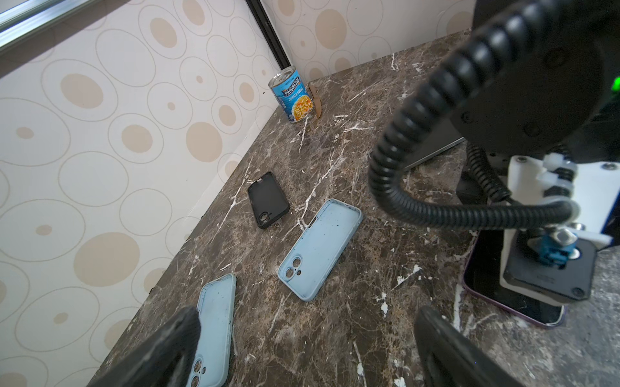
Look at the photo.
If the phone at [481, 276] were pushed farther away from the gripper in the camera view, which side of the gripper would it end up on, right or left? right
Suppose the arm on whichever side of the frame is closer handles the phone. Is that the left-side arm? no
